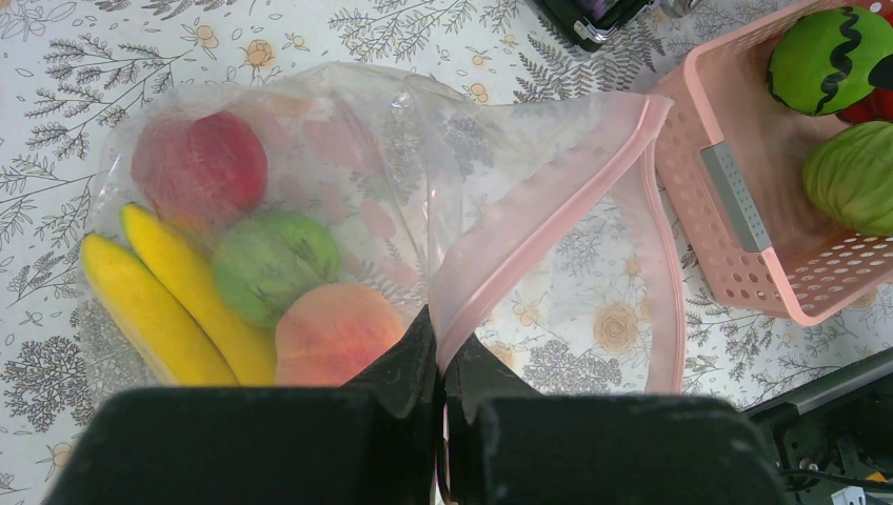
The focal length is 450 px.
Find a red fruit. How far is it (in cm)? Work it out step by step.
Position in the image: (199, 158)
Edge pixels: (194, 121), (206, 229)
Span in pixels = √((206 - 194)² + (229 - 121)²) = 109 px
Actual span ≈ 6.2 cm
Depth = focal length × actual span / span in pixels = 450 × 6.2 / 109 = 25.6 cm
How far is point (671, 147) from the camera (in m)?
0.351
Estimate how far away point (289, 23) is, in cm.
33.2
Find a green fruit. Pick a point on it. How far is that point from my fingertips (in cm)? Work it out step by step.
Where the fingertips would meet: at (442, 314), depth ≈ 14.9 cm
Green fruit: at (277, 258), depth ≈ 26.2 cm
Ahead = object depth - fingertip depth = 26.2 - 14.9 = 11.3 cm
Right of the fingertips ≈ -9.7 cm
Down from the fingertips ≈ -1.8 cm
Straight-line distance = √(ahead² + right² + down²) = √(11.3² + (-9.7)² + (-1.8)²) = 15.0 cm
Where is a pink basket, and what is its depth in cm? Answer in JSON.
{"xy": [720, 179], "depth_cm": 31.4}
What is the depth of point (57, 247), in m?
0.294
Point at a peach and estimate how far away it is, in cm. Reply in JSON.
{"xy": [339, 328], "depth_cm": 22.2}
